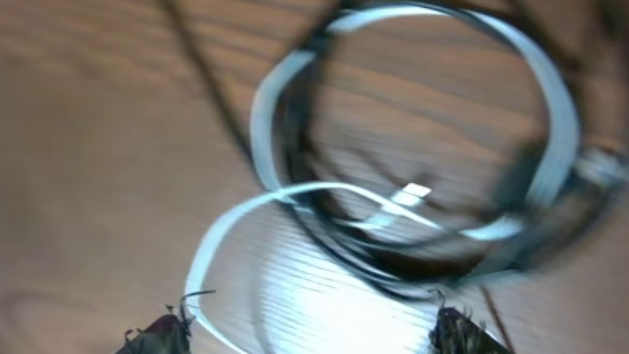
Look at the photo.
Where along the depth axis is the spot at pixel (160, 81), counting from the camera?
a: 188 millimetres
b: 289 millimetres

b

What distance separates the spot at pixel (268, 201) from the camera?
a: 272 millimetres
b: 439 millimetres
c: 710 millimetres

a

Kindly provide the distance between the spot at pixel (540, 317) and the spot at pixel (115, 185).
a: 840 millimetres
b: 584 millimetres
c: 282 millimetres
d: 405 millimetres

c

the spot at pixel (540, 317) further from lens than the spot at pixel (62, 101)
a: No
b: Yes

a

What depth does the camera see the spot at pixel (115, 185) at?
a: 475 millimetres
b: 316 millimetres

b

